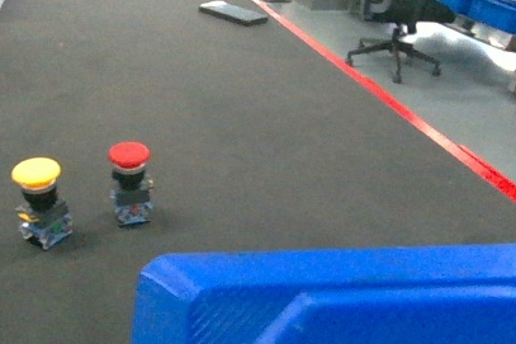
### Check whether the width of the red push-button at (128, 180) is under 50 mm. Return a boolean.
True

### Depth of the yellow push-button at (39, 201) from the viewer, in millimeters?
453 mm.

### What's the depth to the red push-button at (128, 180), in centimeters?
49.2 cm.

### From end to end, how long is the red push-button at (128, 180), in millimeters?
86 mm.

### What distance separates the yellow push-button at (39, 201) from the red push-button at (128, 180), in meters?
0.081 m.

